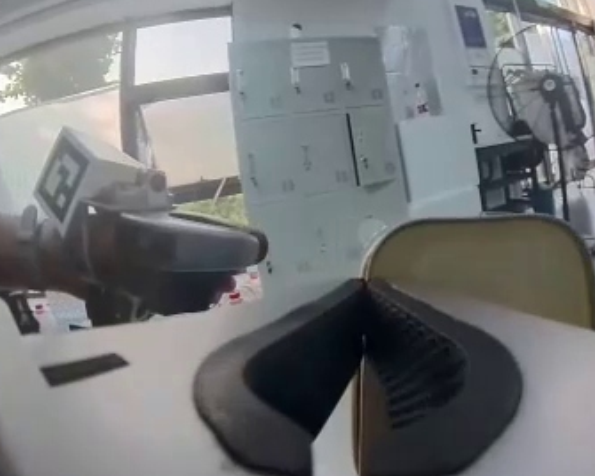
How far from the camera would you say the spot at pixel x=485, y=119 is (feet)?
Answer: It's 6 ft away.
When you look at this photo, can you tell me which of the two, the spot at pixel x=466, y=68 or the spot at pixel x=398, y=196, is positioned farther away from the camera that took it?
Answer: The spot at pixel x=466, y=68 is further away.
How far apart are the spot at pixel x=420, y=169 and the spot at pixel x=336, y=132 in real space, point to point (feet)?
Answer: 2 ft
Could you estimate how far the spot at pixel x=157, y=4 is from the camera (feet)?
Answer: Estimated at 5 ft.
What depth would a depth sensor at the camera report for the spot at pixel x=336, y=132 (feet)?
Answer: About 5 ft.
